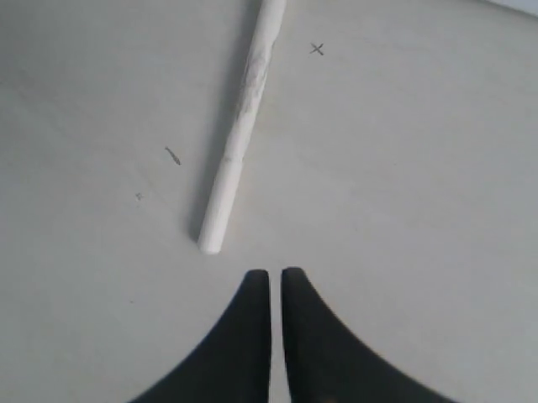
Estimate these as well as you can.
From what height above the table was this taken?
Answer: 24.2 cm
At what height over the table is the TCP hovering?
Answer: 12.1 cm
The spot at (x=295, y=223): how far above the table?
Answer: 0.0 cm
